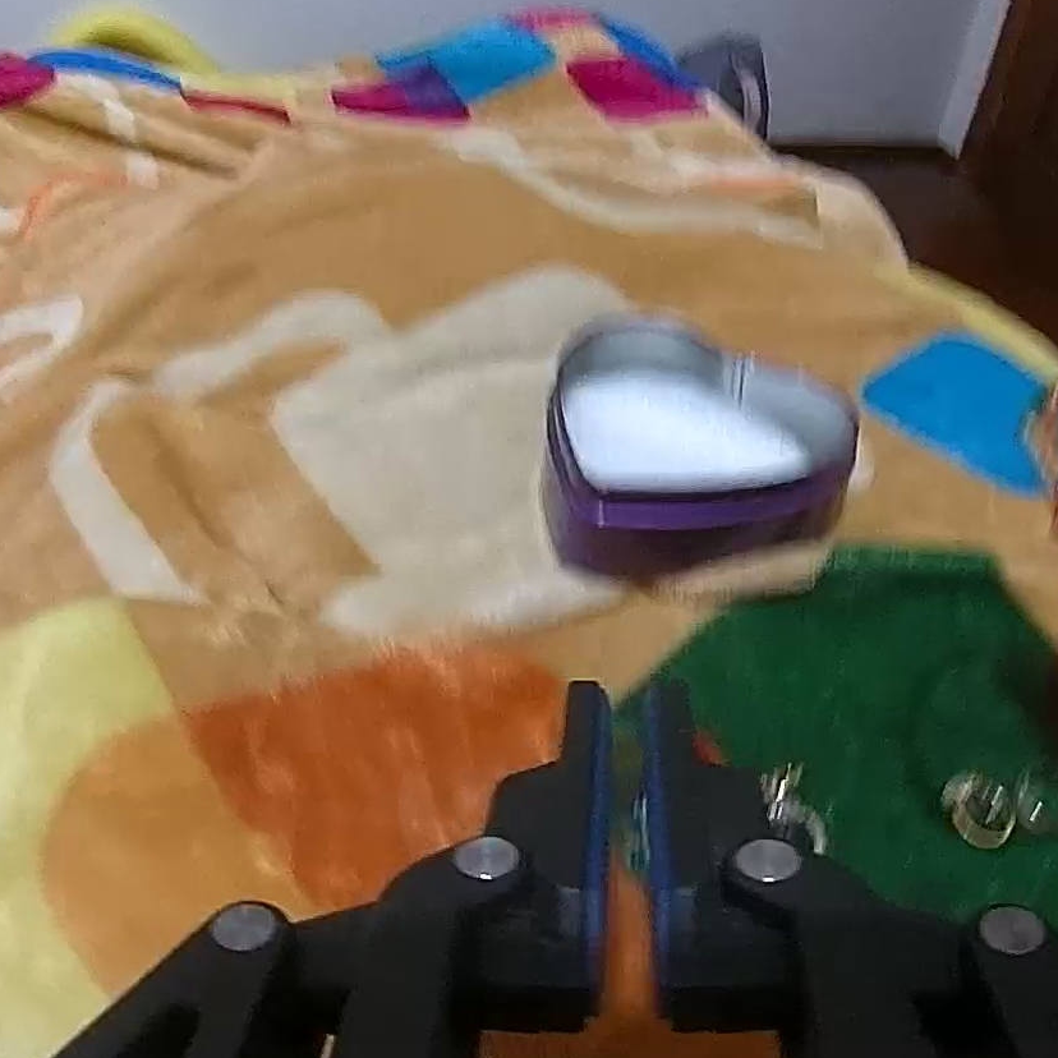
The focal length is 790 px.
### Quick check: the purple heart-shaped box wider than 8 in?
no

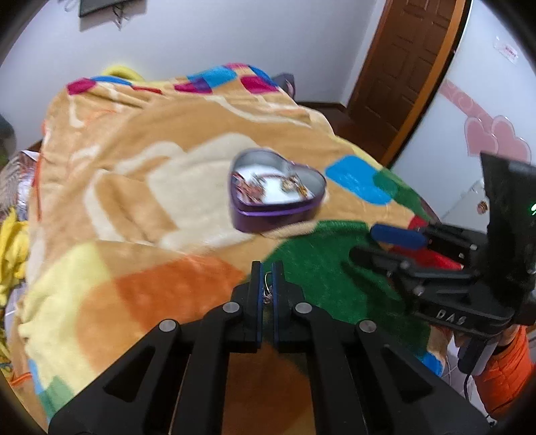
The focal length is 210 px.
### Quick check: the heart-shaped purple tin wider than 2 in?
yes

